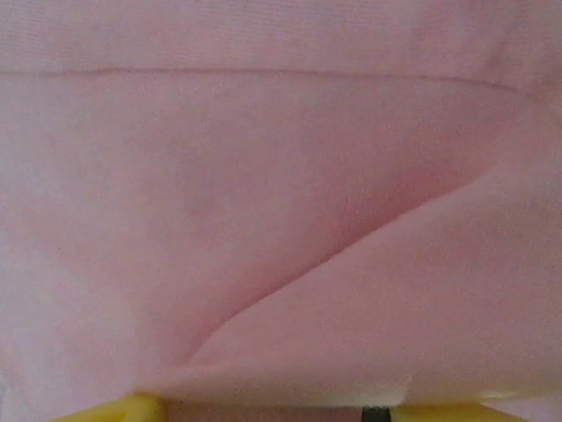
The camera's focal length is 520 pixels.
How do pixel (341,352) and pixel (8,156) compare, which is closer to the camera? Format: JSON
Answer:
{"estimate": "pixel (341,352)"}
How do pixel (130,344) and pixel (335,246) compare, which is closer to the camera? Format: JSON
Answer:
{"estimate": "pixel (335,246)"}
How do pixel (50,106) and pixel (550,289) compare, which is closer to the camera? Format: JSON
Answer:
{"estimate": "pixel (550,289)"}
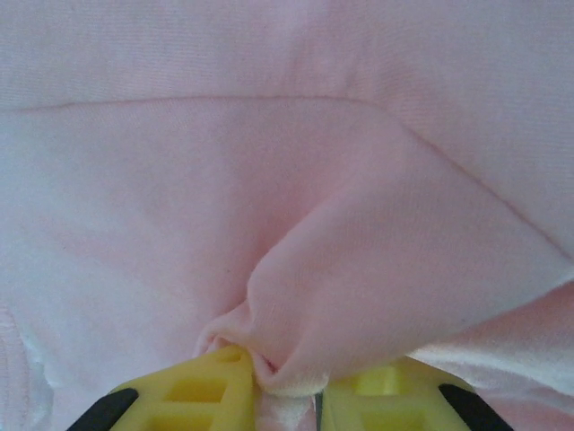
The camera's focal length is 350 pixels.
How do pixel (474,343) and pixel (152,271) compare, which is closer to the camera? Format: JSON
Answer:
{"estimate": "pixel (474,343)"}
How do pixel (78,390) and pixel (309,13) compare, which is closer to the camera? Format: JSON
Answer:
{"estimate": "pixel (309,13)"}
How do pixel (144,301) and pixel (295,39) compare, which is closer to the camera? Format: JSON
Answer:
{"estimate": "pixel (295,39)"}
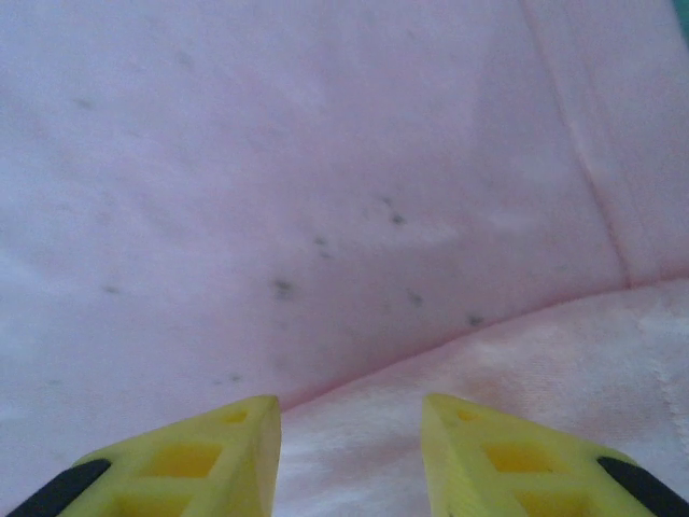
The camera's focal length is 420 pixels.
How do pixel (18,489) and pixel (377,209) compare, which is closer to the camera? Format: JSON
Answer:
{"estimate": "pixel (377,209)"}
How do pixel (127,334) and pixel (476,127) compare, which is closer to the camera? Format: JSON
Answer:
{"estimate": "pixel (476,127)"}
How do pixel (275,283) and pixel (53,406) compare, which is closer to the camera? Format: JSON
Answer:
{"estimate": "pixel (275,283)"}
